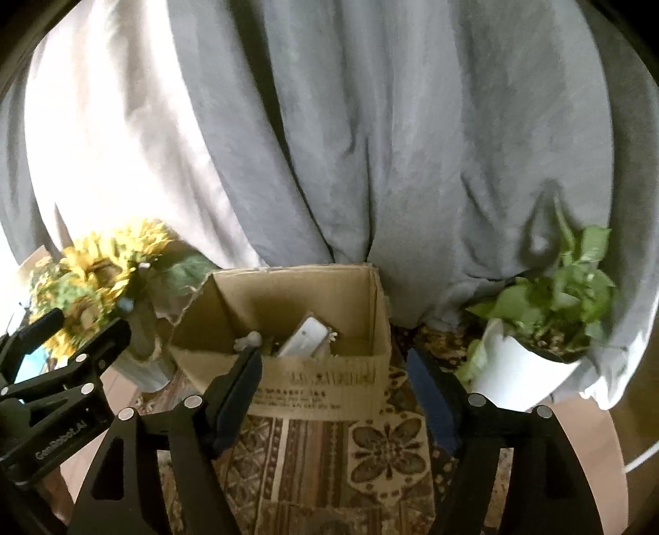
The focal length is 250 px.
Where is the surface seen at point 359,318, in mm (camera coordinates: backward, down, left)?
(-366, 53, -38)

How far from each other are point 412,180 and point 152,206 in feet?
1.100

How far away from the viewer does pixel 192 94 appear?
19.7 cm

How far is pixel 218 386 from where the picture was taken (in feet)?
0.261

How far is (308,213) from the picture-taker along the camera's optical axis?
11.18 inches

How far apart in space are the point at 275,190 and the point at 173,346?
7.74 inches

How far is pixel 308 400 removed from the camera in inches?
9.90

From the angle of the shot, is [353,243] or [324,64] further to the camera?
[353,243]

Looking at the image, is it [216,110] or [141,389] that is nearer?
[216,110]

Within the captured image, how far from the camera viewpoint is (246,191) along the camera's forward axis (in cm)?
26.2

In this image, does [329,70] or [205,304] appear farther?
[205,304]

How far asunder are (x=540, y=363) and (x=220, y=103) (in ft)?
1.318

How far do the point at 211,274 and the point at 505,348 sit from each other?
0.369 metres

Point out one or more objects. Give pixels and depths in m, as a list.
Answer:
- green plant (548,329): 0.191 m

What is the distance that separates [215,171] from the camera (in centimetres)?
33.4

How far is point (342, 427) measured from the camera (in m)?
0.286

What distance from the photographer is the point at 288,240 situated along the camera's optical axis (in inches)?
11.87

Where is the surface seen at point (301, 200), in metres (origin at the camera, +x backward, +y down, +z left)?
(-0.270, -0.090, 0.035)
